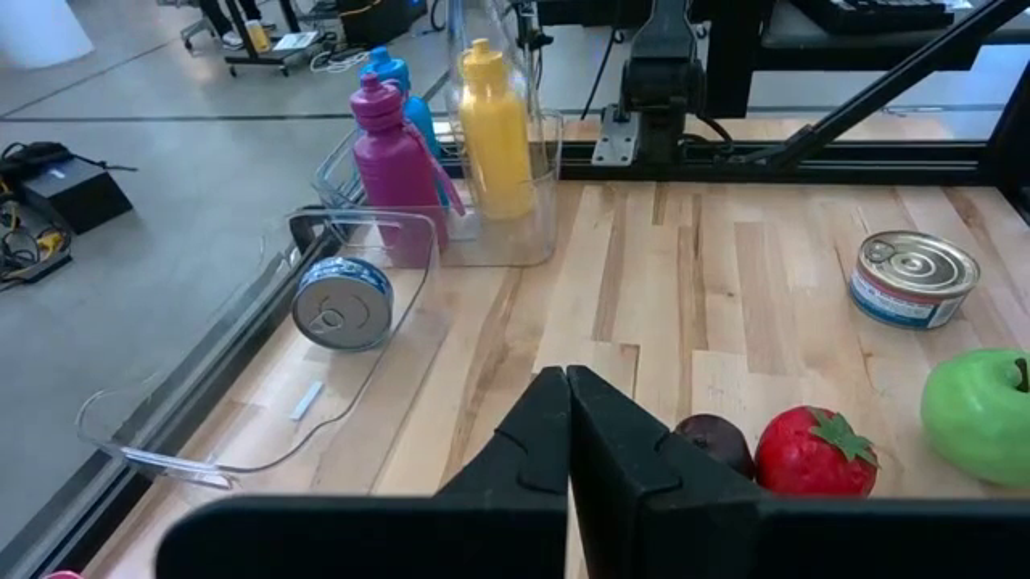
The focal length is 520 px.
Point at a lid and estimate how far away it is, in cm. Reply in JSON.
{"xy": [383, 65], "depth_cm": 52.8}
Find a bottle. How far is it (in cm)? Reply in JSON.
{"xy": [491, 106], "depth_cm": 54.3}
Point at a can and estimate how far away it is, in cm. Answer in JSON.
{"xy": [918, 274], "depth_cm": 42.1}
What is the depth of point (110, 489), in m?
0.386
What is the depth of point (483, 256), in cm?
57.3
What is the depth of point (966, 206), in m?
0.545
